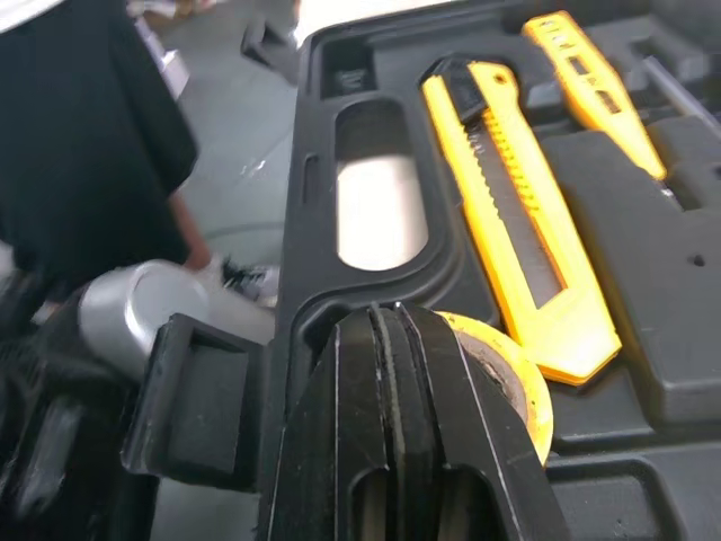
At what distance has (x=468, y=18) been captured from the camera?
0.646ft

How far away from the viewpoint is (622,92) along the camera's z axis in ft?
0.492

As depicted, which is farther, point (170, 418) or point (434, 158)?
point (434, 158)

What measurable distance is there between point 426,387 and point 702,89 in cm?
15.1

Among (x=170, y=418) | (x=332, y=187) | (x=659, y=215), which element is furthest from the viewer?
(x=332, y=187)

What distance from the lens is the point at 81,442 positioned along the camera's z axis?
23.6cm

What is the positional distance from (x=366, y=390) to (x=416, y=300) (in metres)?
0.050

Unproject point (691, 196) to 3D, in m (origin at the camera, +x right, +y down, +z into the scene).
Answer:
(0.087, -0.019, 0.115)

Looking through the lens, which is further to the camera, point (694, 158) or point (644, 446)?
point (694, 158)

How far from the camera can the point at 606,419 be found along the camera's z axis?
93 mm

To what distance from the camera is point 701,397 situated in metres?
0.088

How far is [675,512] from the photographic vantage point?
0.081 m

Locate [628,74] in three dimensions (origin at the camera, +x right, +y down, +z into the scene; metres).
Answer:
(0.096, -0.069, 0.156)

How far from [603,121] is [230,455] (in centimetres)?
14.7

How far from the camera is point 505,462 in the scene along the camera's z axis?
2.25 inches

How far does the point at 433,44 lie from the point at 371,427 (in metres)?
0.182

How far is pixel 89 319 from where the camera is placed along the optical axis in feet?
0.940

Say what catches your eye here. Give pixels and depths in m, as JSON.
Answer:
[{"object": "yellow tape roll", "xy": [508, 366], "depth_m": 0.094}]
